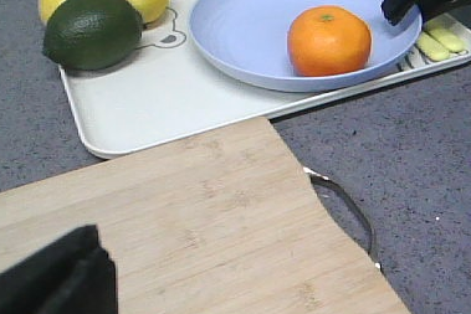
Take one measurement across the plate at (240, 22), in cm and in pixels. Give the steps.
Real size ≈ 22.0 cm
Edges: (190, 28), (420, 28)
Apparent size = 420 - 190 = 230 px
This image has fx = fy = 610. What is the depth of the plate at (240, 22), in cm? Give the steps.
Distance from the camera = focal length * real size / apparent size = 610 * 22.0 / 230 = 58.3 cm
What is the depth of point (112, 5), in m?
0.55
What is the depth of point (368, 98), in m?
0.54
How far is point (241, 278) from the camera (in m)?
0.38
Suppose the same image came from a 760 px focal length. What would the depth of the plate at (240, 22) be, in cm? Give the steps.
Distance from the camera = focal length * real size / apparent size = 760 * 22.0 / 230 = 72.7 cm
